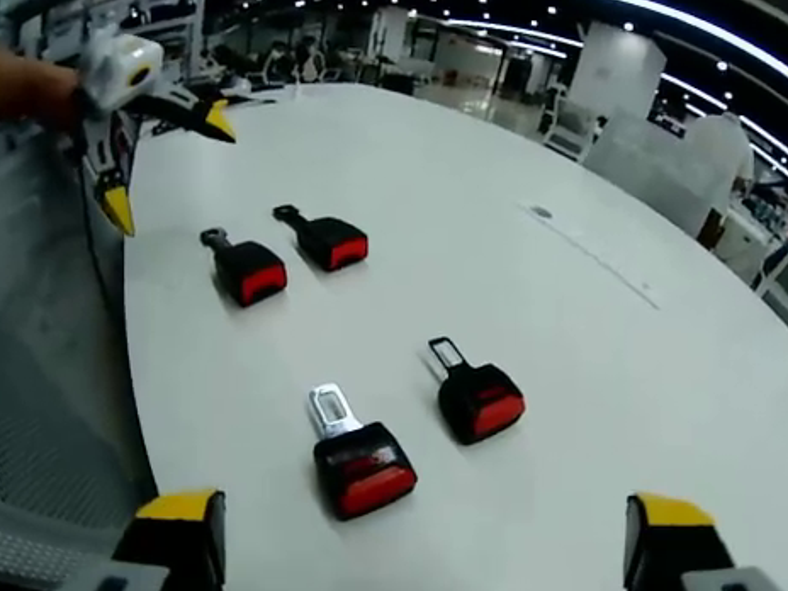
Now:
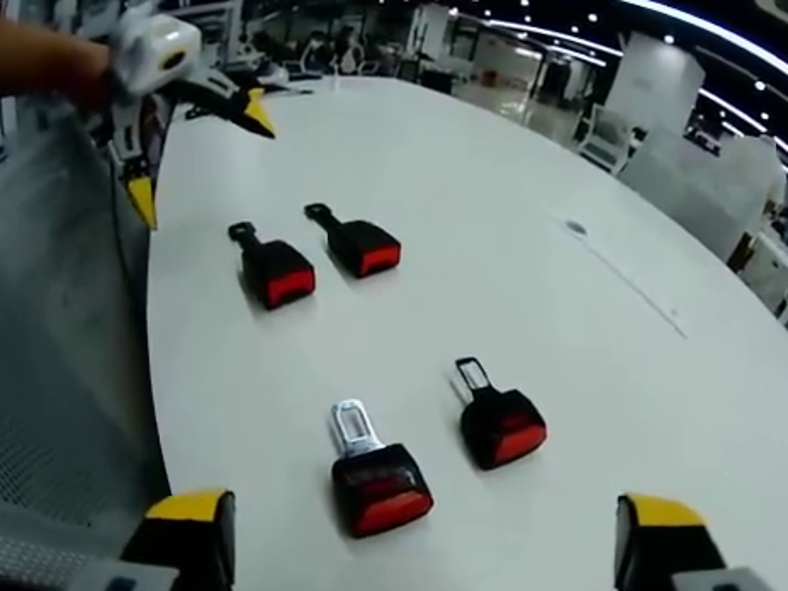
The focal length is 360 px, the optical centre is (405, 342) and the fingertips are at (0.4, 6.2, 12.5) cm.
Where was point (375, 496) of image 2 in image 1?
[357, 474]
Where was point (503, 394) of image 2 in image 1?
[477, 369]
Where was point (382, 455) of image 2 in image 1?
[362, 435]
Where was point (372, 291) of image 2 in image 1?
[342, 283]
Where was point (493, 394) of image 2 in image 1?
[467, 370]
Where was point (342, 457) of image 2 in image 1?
[322, 439]
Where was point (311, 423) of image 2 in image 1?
[289, 409]
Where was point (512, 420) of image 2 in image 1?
[488, 392]
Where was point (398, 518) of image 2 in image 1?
[383, 497]
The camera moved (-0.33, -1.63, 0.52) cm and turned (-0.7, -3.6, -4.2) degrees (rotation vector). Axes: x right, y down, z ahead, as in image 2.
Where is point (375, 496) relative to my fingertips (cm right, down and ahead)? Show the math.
Match in image 1: (357, 474)
Lens distortion: too large to triangulate
Estimated depth ≈ 18.6 cm
Right of the camera ≈ -1.6 cm
Down from the camera ≈ 8.5 cm
From the fingertips = (right, down, depth) - fingertips = (-1.6, 8.5, 18.6) - (0.4, 6.2, 12.5) = (-2.0, 2.3, 6.1) cm
Between the fingers? no
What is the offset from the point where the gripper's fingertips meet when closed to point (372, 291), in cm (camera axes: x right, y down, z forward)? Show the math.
Match in image 1: (342, 283)
Lens distortion: small
Corrected for the turn = (342, 283) rotated by (0.7, 3.6, 4.2) degrees = (370, 275)
Shift in y = 275 - 291 = -16 px
Pixels from centre = 275 - 342 = -67 px
Depth = (focal length · move down - pixels from centre · move ahead) / shift = (360 · (-1.63) - (-67) · 0.52) / (-16) = (-586.8 - (-34.84)) / (-16) = -551.96 / (-16) = 34.5 cm
Right of the camera = (x - centre x) · depth / focal length = (372 - 405) · 34.5 / 360 = -3.2 cm
Down from the camera = (y - centre y) · depth / focal length = (291 - 342) · 34.5 / 360 = -4.9 cm
From the fingertips = (right, down, depth) - fingertips = (-3.2, -4.9, 34.5) - (0.4, 6.2, 12.5) = (-3.6, -11.1, 22.0) cm
Between the fingers? no
